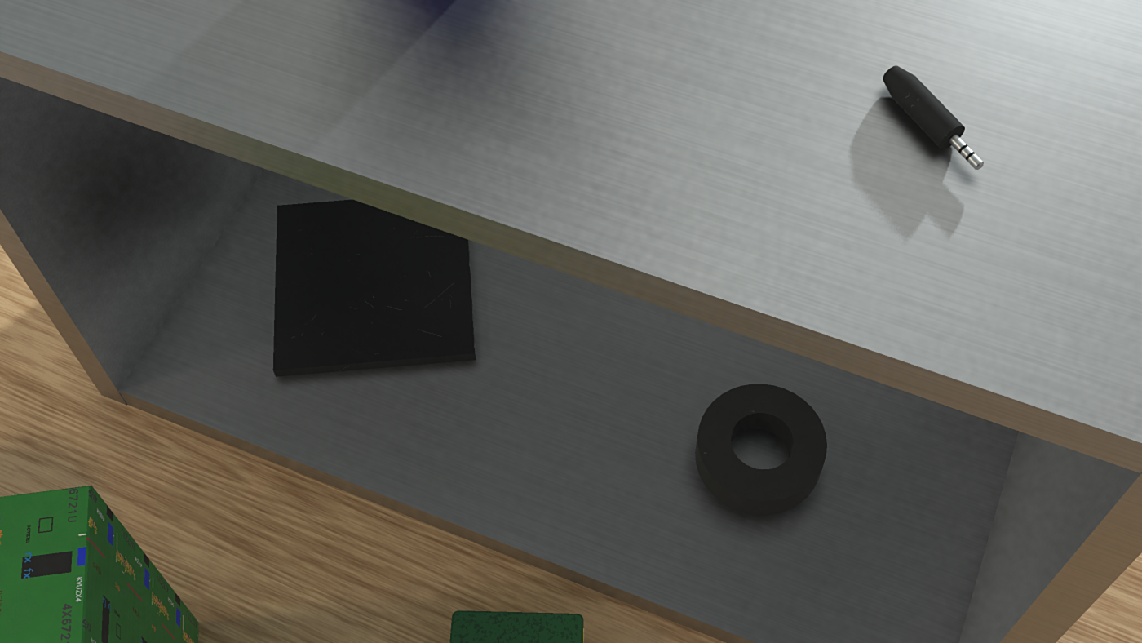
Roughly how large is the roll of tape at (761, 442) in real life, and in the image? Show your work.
Real size ≈ 6.9 cm
Endpoints: (739, 511), (780, 388)
Size in pixels = sqrt((780 - 739)^2 + (511 - 388)^2) = 130 px
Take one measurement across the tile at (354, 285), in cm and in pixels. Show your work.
Real size ≈ 10.9 cm
Endpoints: (275, 290), (469, 278)
Size in pixels = sqrt((469 - 275)^2 + (290 - 278)^2) = 194 px
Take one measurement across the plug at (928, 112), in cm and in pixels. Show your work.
Real size ≈ 4.6 cm
Endpoints: (887, 70), (981, 167)
Size in pixels = sqrt((981 - 887)^2 + (167 - 70)^2) = 135 px
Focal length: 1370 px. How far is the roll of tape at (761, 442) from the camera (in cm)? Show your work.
Depth = focal length * real size / size in pixels = 1370 * 6.9 / 130 = 72.7 cm
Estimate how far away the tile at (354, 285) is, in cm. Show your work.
Depth = focal length * real size / size in pixels = 1370 * 10.9 / 194 = 77.0 cm
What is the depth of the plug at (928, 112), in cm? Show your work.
Depth = focal length * real size / size in pixels = 1370 * 4.6 / 135 = 46.7 cm
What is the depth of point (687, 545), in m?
0.696
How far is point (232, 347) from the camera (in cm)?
75.8
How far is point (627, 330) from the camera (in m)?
0.760
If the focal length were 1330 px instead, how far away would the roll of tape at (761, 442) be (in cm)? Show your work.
Depth = focal length * real size / size in pixels = 1330 * 6.9 / 130 = 70.6 cm
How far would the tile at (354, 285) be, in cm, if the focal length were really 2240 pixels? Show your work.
Depth = focal length * real size / size in pixels = 2240 * 10.9 / 194 = 125.9 cm
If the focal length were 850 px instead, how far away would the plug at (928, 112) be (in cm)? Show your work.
Depth = focal length * real size / size in pixels = 850 * 4.6 / 135 = 29.0 cm
